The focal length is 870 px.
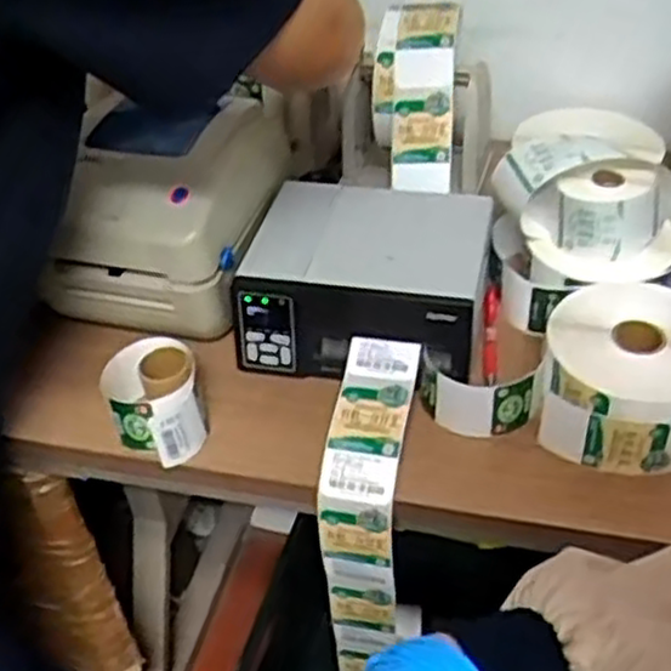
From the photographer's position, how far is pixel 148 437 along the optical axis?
30.17 inches

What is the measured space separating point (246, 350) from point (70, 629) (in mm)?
487

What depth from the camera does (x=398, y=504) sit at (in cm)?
72.4

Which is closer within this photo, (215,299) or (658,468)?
(658,468)

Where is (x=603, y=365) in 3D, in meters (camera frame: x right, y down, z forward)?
(0.223, 0.025, 0.717)

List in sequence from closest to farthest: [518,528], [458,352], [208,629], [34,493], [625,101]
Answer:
[518,528] → [458,352] → [34,493] → [625,101] → [208,629]

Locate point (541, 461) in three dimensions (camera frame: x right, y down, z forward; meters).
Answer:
(0.176, 0.107, 0.738)

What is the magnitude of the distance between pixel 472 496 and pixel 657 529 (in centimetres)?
14.6

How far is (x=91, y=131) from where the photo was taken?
81.4cm

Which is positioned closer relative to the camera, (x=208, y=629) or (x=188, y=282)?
(x=188, y=282)

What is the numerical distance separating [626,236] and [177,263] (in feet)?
1.355

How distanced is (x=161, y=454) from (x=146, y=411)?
0.130 ft

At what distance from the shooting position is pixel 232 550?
161.4 cm

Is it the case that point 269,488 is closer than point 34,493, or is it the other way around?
point 269,488

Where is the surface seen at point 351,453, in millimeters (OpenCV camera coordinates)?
(13, 99, 736)

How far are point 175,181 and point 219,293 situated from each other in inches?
4.39

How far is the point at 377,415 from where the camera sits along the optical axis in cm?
75.4

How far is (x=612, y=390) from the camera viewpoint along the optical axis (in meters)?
0.704

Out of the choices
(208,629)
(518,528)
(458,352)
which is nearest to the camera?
(518,528)

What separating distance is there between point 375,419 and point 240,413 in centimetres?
13.8

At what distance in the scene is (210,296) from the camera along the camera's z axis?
2.676 feet

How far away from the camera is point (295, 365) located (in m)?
0.829

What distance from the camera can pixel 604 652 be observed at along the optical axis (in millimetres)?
359
